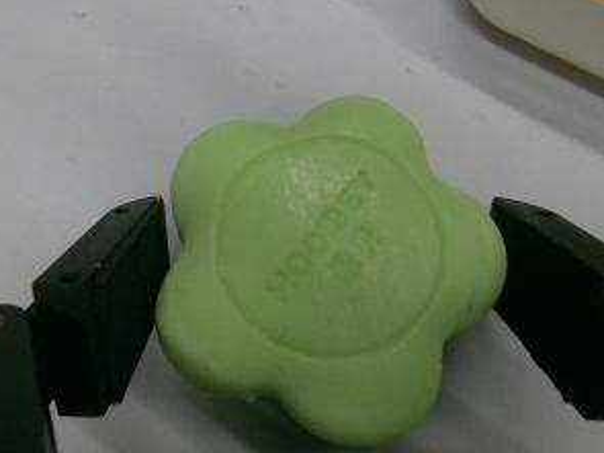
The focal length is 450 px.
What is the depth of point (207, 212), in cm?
7.2
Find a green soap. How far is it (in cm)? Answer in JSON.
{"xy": [338, 267], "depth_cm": 6.7}
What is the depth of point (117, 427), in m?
0.10
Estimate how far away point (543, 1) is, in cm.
11.0
